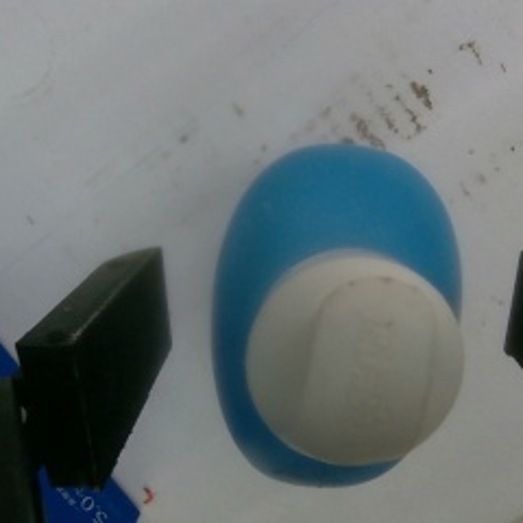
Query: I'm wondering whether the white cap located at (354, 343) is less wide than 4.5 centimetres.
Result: Yes.
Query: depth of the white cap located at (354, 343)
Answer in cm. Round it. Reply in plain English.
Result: From the lens, the white cap located at (354, 343) is about 6 centimetres away.
